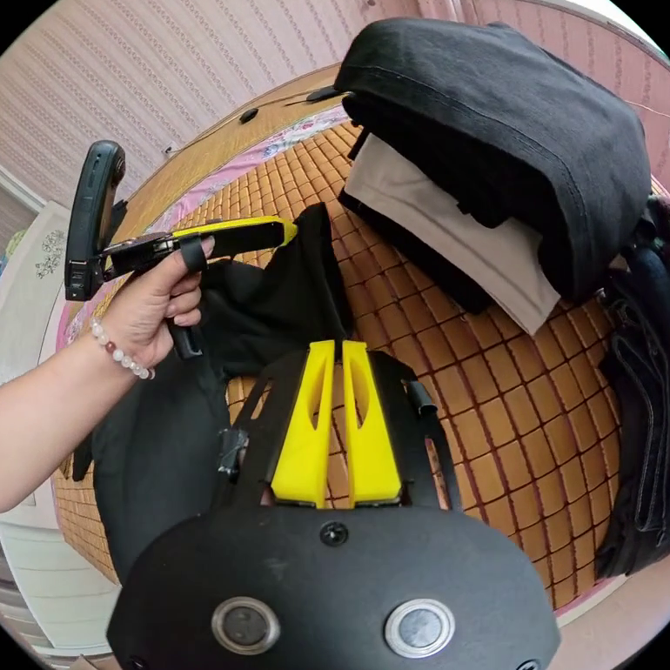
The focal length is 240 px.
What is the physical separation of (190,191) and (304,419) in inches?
32.80

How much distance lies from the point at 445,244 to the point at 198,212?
1.895 ft

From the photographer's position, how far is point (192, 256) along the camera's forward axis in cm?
16.7

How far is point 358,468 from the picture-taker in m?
0.062

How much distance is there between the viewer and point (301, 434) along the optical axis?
0.071 m

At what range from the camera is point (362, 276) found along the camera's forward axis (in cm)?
25.9

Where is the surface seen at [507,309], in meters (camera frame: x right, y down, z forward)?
(0.138, -0.021, 0.166)

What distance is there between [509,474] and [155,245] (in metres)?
0.339

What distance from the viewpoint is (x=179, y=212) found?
0.567 metres

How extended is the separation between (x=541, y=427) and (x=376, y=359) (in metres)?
0.173

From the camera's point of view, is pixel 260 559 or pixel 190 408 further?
pixel 190 408

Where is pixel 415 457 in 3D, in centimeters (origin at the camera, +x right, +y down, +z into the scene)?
(2.4, 3.5, 6.4)

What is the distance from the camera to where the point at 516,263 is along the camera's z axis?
14.9 cm

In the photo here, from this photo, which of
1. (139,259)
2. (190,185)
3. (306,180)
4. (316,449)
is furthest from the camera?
(190,185)

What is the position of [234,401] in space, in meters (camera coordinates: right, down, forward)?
(-0.122, 0.080, 0.275)

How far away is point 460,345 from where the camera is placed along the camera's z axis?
0.649ft

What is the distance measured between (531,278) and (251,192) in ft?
1.603

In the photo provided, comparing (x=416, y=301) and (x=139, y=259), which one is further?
(x=416, y=301)

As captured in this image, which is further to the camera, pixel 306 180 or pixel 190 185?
pixel 190 185

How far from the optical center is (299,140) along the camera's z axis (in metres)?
0.460

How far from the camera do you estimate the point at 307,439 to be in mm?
70

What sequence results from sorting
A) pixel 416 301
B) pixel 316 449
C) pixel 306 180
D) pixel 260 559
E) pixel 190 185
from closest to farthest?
1. pixel 260 559
2. pixel 316 449
3. pixel 416 301
4. pixel 306 180
5. pixel 190 185

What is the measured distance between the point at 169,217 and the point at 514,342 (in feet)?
2.806
